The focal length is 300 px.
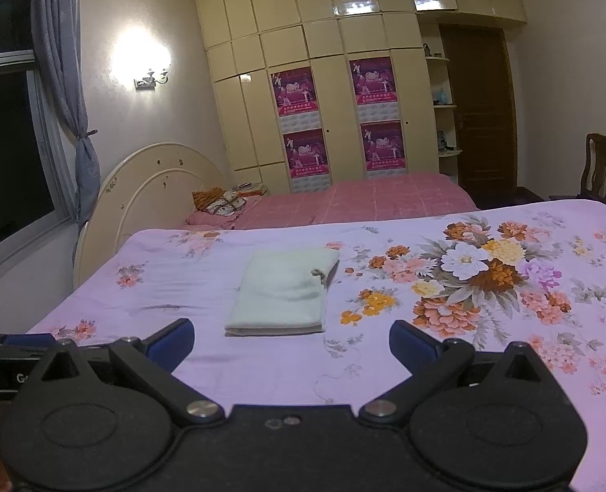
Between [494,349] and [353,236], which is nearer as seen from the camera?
[494,349]

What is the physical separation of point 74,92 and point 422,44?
2.76 m

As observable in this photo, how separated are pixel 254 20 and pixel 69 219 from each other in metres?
2.46

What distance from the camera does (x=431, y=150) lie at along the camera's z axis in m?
2.67

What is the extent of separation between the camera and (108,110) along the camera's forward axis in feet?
4.64

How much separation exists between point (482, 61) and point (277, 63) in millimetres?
2262

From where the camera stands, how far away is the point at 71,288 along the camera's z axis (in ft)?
3.85

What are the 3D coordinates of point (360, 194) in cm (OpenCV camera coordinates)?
(39.5, -34.9, 201.9)

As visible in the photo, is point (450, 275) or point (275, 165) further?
point (275, 165)

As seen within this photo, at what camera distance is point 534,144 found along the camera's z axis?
8.358ft

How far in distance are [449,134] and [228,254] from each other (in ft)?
10.00

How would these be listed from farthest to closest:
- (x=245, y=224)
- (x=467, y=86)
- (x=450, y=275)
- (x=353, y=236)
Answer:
(x=467, y=86) → (x=245, y=224) → (x=353, y=236) → (x=450, y=275)

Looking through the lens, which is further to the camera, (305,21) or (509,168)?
(509,168)

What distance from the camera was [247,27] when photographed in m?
2.35

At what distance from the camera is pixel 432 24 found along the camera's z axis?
232.7cm

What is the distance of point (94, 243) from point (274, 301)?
1232 mm

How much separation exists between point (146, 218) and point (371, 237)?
1.46 metres

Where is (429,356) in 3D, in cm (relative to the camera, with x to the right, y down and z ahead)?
(4.3, 3.7, 9.2)

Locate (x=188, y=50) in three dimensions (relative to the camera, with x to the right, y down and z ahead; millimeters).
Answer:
(-1041, -1811, 2207)

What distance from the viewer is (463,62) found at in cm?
249.4

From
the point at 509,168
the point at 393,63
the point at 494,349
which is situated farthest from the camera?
the point at 509,168

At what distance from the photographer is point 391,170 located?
282.2 centimetres

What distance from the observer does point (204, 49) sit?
2475 millimetres
